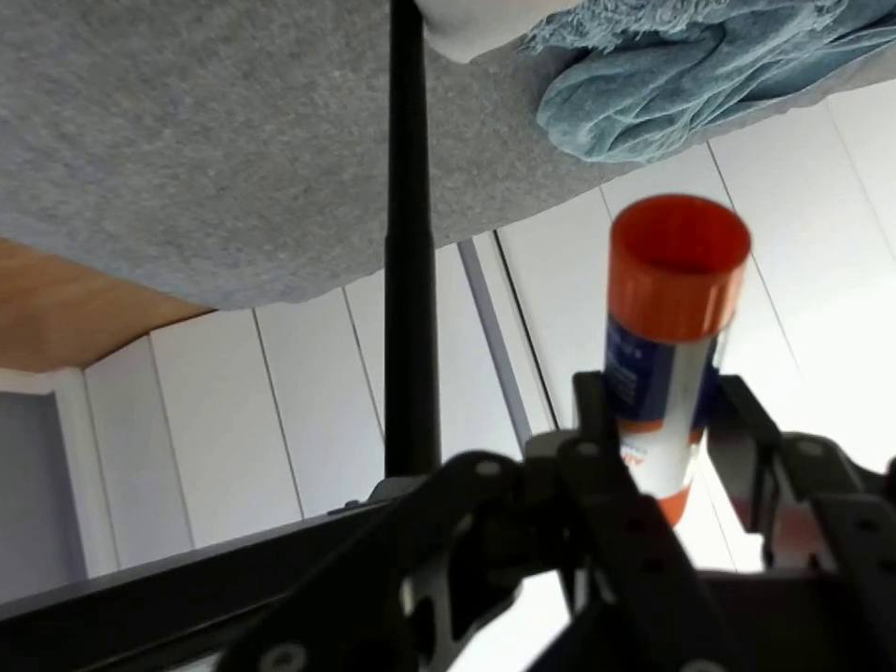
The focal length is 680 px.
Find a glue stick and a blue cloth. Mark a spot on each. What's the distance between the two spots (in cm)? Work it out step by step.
Glue stick: at (679, 236), depth ≈ 13.3 cm
Blue cloth: at (679, 80), depth ≈ 75.6 cm
Offset across the image ≈ 29.6 cm
Depth offset = 75.6 - 13.3 = 62.3 cm
Straight-line distance = √(offset across the image² + depth offset²) = √(29.6² + 62.3²) = 69.0 cm
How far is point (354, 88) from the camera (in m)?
0.75
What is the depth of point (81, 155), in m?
0.73
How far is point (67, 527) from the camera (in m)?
2.40
